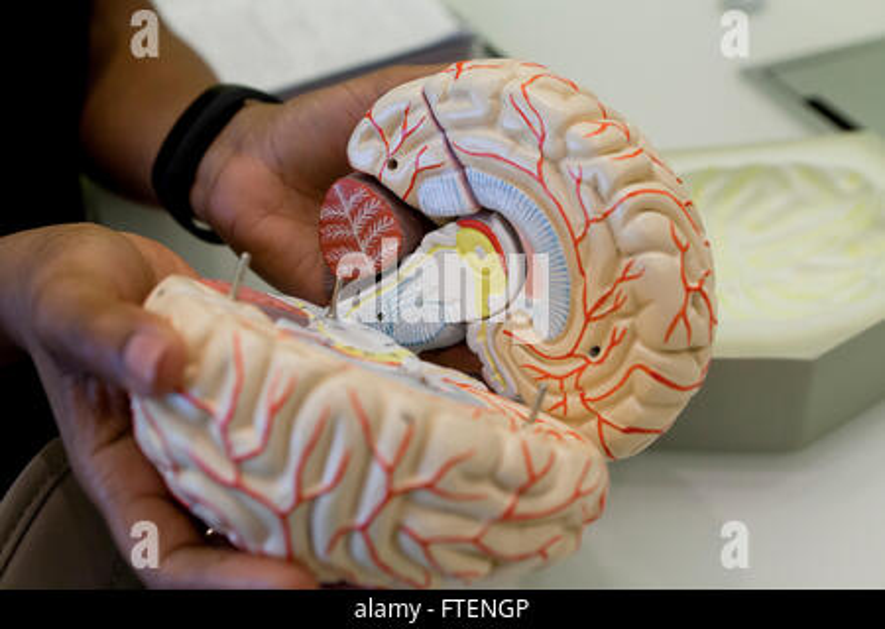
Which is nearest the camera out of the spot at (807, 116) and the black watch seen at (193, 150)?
The black watch seen at (193, 150)
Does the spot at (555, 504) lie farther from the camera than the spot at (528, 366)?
No
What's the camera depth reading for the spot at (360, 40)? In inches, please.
32.2 inches
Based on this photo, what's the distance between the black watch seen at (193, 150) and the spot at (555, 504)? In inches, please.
11.5 inches
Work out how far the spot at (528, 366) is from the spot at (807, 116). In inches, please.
14.6 inches
